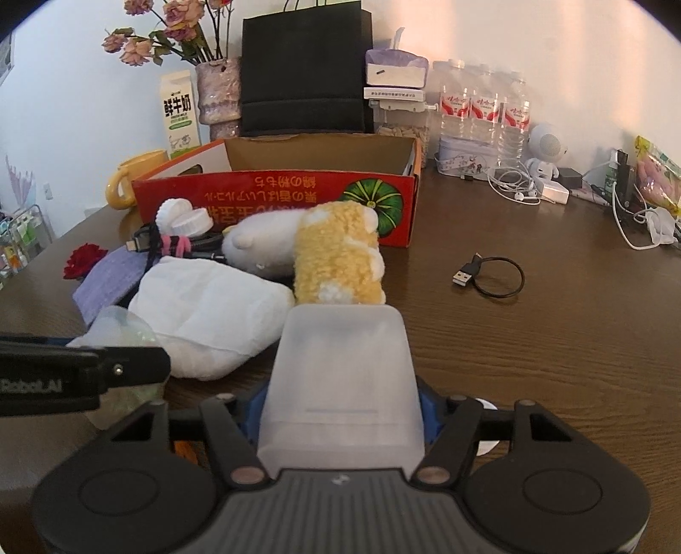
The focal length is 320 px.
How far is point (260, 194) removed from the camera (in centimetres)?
28.4

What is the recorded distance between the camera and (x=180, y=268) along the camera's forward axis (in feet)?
0.65

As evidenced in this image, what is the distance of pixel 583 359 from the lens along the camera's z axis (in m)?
0.18

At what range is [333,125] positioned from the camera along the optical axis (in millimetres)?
523

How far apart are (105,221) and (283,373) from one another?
1.644 ft

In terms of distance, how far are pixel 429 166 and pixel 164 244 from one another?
49.6 centimetres

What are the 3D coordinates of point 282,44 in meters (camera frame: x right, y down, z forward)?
(-0.112, -0.500, 0.439)

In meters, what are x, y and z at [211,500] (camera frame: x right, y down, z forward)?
(-0.023, 0.035, 0.046)

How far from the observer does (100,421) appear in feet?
0.40

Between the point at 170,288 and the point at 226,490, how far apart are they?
17.0cm

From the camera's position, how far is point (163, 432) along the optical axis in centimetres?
6.6

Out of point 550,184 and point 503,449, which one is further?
point 550,184

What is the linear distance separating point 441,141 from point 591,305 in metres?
0.40

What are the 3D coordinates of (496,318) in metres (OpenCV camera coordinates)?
(0.117, 0.008, 0.218)

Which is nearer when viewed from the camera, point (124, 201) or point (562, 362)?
point (562, 362)

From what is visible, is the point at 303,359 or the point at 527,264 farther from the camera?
the point at 527,264

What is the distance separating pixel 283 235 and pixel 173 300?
3.53 inches

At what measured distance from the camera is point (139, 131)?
729 millimetres

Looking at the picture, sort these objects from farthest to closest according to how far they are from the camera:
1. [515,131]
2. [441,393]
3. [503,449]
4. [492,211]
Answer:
1. [515,131]
2. [492,211]
3. [441,393]
4. [503,449]

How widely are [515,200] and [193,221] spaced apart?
0.45 m

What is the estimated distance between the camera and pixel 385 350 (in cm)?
12.9

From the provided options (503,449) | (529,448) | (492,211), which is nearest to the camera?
(529,448)

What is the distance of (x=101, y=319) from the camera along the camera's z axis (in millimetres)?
137
